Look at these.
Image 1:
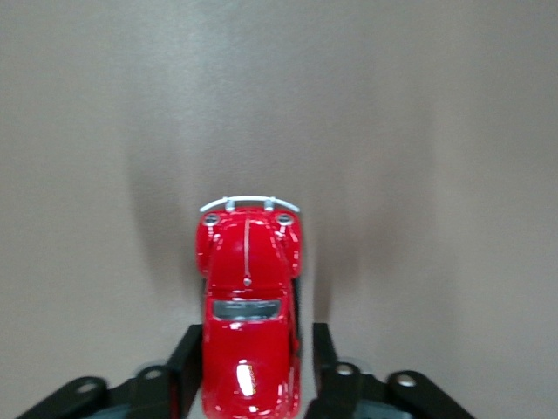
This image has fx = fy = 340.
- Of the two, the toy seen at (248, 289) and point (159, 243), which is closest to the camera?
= toy seen at (248, 289)
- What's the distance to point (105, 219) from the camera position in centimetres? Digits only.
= 15.7
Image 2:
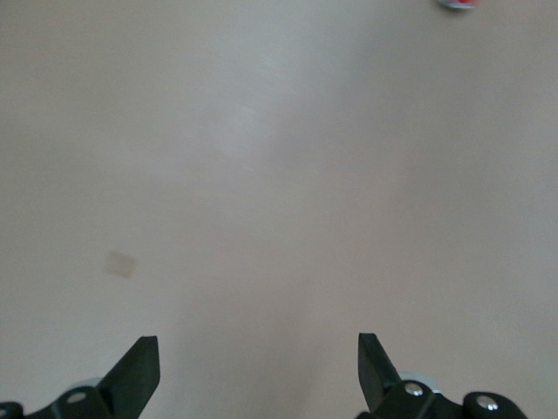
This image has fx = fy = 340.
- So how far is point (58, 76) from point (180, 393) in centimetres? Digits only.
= 37.7
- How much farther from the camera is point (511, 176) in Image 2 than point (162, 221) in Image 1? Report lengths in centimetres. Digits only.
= 28.9
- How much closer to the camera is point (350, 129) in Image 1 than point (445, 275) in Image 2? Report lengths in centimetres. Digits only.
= 27.4
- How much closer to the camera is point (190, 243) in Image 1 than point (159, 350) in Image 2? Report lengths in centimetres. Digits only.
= 21.7
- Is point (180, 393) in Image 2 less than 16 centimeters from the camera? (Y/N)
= N.
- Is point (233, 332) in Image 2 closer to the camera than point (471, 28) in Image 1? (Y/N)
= N.
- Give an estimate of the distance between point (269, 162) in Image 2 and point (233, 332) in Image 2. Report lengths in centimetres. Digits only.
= 20.1
